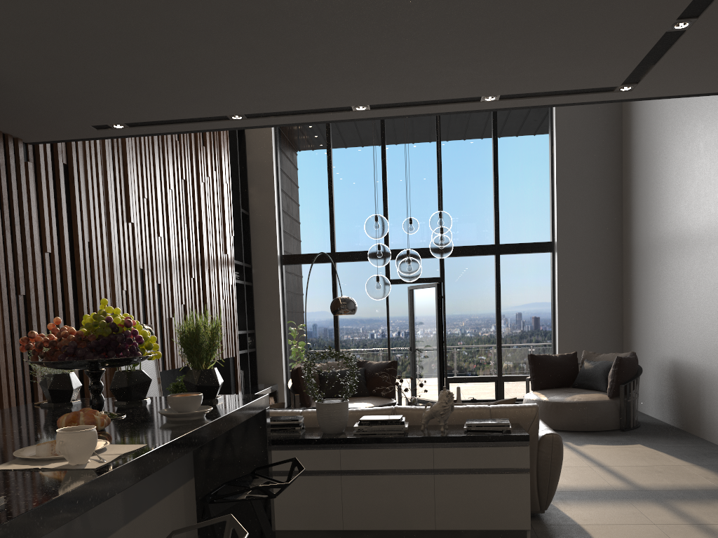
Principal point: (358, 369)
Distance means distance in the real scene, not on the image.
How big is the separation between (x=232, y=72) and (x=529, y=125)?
7.53 meters

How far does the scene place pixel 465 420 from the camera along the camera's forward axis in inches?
162

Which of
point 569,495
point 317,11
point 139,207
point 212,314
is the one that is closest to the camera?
point 317,11

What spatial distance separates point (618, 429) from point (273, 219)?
5.87 meters

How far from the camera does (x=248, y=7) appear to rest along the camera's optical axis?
2379mm

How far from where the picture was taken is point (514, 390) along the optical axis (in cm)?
972

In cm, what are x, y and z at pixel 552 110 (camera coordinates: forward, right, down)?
(923, 292, -389)

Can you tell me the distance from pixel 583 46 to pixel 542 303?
700cm

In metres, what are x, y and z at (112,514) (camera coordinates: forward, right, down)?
(1.75, -0.70, 0.41)

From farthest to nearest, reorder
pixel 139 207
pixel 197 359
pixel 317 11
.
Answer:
pixel 139 207 → pixel 317 11 → pixel 197 359

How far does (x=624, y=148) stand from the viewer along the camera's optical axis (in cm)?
895

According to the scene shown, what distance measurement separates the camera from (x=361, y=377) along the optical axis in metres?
8.15

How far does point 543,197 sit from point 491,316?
6.50 ft

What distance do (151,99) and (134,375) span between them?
1.86 meters

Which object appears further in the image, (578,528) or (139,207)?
(139,207)

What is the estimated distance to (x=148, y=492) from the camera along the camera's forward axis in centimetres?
198

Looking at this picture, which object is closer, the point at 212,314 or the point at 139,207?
the point at 139,207

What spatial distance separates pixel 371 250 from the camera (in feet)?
20.4

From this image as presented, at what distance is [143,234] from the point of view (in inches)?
220

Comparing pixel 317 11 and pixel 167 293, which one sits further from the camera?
pixel 167 293

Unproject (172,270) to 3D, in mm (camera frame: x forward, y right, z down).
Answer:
(6167, -1878, -994)

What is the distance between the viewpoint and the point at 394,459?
12.4ft

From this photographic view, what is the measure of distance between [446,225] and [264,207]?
15.1 ft
